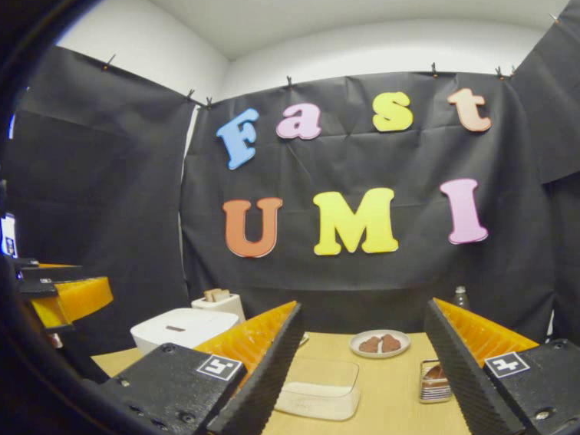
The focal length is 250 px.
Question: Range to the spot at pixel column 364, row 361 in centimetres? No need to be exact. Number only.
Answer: 60

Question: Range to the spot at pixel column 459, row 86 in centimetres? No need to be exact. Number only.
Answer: 93

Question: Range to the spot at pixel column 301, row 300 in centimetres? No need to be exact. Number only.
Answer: 103

